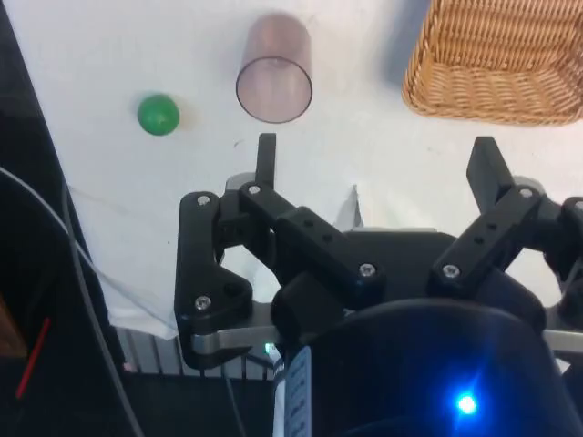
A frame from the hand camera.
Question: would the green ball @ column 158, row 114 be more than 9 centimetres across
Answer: no

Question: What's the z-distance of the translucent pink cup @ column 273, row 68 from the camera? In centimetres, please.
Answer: 47.9 centimetres

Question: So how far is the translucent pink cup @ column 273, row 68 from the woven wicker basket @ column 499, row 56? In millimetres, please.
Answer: 236 millimetres

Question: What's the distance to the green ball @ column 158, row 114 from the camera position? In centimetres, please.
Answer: 59.7 centimetres

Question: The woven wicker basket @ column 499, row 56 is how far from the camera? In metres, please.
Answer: 0.554 metres

